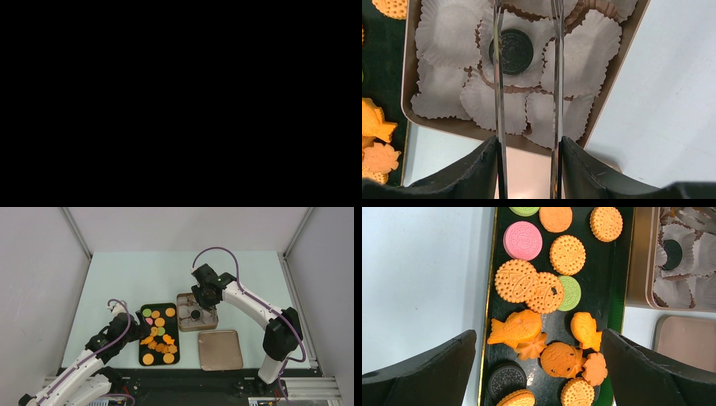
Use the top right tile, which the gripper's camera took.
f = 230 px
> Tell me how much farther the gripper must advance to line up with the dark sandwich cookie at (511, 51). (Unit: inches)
4.5 in.
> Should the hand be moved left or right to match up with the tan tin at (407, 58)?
Left.
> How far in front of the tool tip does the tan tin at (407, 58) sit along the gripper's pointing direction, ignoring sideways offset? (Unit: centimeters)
8.4 cm.
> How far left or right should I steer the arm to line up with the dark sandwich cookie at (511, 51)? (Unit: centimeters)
Left: 1.9 cm.
